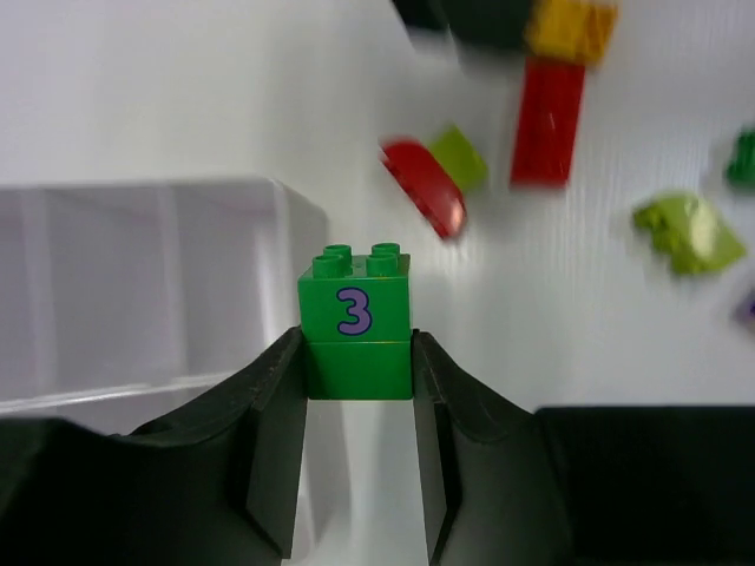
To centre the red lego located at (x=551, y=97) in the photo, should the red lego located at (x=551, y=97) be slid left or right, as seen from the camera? Left.
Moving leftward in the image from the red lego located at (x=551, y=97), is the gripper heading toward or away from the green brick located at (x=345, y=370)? Toward.
